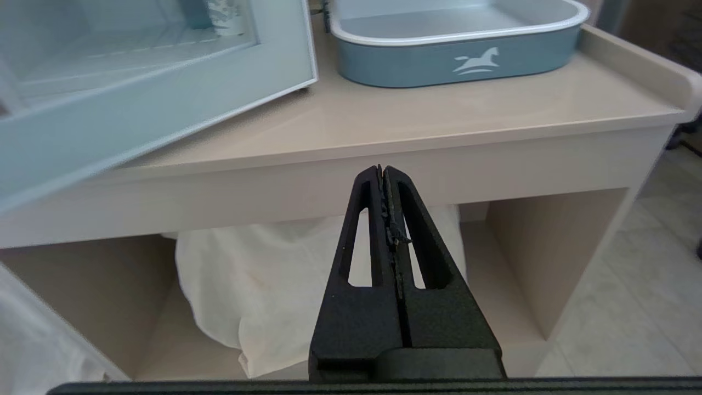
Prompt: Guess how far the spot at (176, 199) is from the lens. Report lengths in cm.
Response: 38.8

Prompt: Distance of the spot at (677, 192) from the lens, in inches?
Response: 57.3

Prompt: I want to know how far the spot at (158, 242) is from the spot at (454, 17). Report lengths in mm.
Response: 787

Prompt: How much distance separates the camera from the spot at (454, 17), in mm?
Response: 642

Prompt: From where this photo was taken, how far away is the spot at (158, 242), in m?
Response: 0.818

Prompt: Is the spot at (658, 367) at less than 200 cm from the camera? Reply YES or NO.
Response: YES

